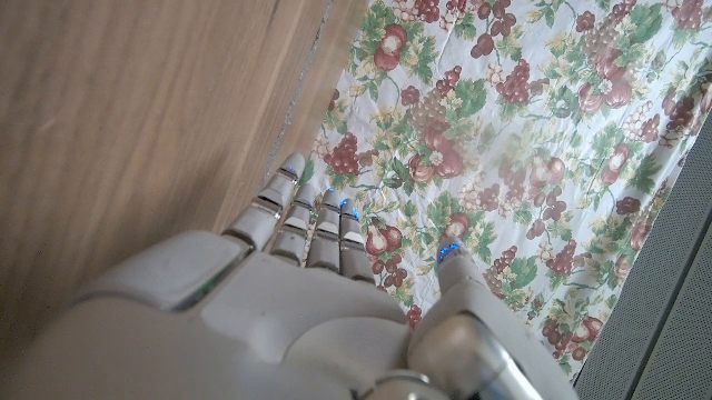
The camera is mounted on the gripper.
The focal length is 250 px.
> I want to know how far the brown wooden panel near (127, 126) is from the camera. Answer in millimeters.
101
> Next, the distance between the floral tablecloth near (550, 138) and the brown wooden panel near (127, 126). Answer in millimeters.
739
